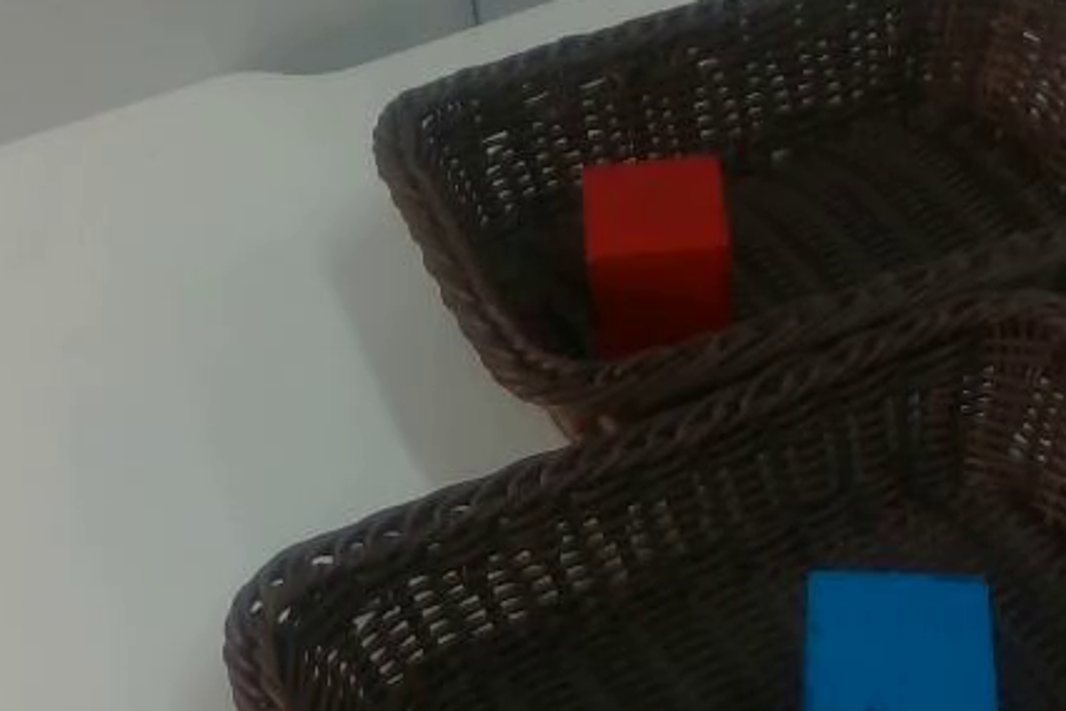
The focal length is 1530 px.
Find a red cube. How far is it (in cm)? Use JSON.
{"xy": [656, 246], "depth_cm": 52.5}
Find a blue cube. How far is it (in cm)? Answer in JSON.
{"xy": [894, 692], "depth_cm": 40.6}
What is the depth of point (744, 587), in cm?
49.7
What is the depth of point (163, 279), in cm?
63.9
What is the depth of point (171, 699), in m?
0.50
